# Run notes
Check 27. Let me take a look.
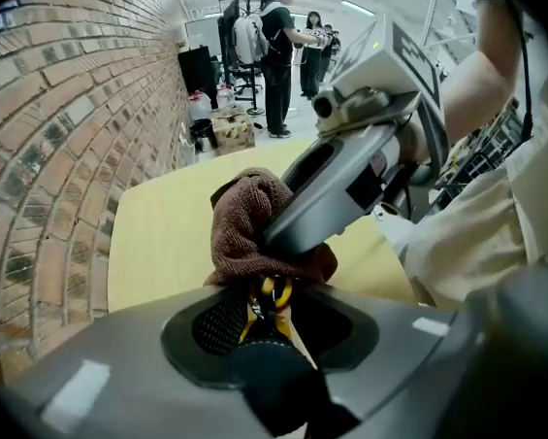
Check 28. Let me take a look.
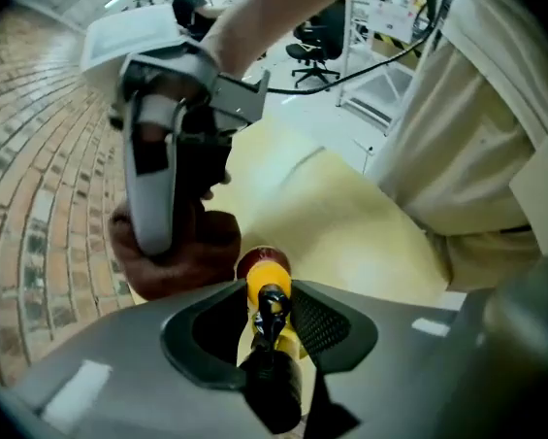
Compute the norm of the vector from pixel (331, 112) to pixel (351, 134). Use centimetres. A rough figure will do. about 35 cm
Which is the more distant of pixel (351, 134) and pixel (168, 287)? pixel (351, 134)
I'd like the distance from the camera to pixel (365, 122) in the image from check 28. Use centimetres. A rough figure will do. about 113 cm
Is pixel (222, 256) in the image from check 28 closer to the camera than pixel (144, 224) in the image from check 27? yes
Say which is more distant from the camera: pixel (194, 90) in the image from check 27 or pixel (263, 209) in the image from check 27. pixel (194, 90) in the image from check 27
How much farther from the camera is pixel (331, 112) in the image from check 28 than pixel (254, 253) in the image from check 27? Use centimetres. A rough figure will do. 112 cm
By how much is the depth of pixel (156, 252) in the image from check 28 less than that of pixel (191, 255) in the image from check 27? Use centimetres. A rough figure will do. 15 cm
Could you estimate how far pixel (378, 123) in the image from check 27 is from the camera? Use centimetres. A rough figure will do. about 8 cm
